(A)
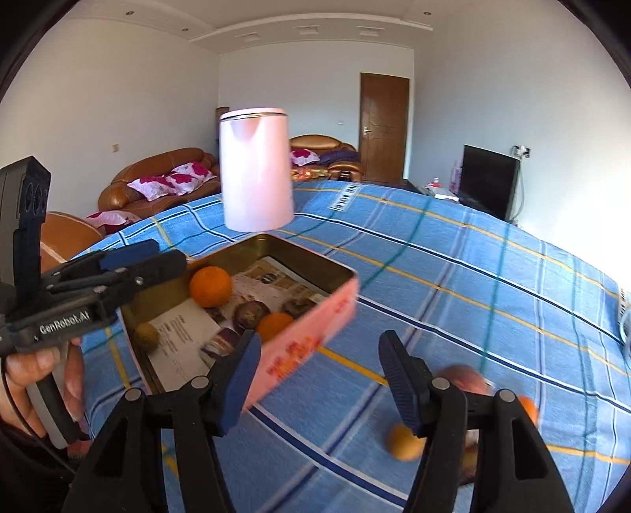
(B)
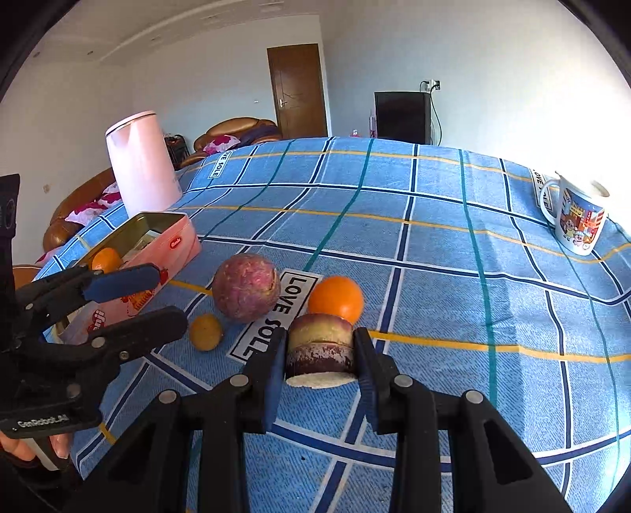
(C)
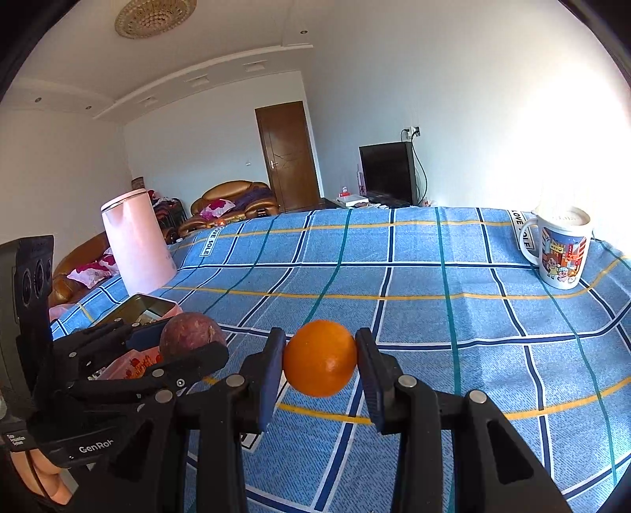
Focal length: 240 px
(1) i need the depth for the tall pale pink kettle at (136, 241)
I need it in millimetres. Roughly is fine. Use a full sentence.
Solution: The image puts the tall pale pink kettle at (136, 241) at a depth of 390 mm.
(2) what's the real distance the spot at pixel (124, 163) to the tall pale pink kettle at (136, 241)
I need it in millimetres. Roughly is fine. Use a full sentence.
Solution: Measured in 3D, the distance from the spot at pixel (124, 163) to the tall pale pink kettle at (136, 241) is 4556 mm.
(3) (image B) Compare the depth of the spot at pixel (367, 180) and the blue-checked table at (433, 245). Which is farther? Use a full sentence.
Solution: Out of the spot at pixel (367, 180) and the blue-checked table at (433, 245), the one further from the camera is the spot at pixel (367, 180).
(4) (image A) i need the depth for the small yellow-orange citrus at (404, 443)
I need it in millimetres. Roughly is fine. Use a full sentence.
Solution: Looking through the camera, the small yellow-orange citrus at (404, 443) is about 116 mm away.
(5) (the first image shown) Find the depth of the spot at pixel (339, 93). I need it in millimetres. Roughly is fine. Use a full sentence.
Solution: The camera is separated from the spot at pixel (339, 93) by 3305 mm.
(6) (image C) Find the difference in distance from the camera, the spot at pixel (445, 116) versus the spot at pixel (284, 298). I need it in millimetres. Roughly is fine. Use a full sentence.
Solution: With the spot at pixel (284, 298) set to zero depth, the spot at pixel (445, 116) sits at 749 mm.
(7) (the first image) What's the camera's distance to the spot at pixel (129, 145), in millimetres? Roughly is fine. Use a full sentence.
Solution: The distance from the camera to the spot at pixel (129, 145) is 1911 mm.
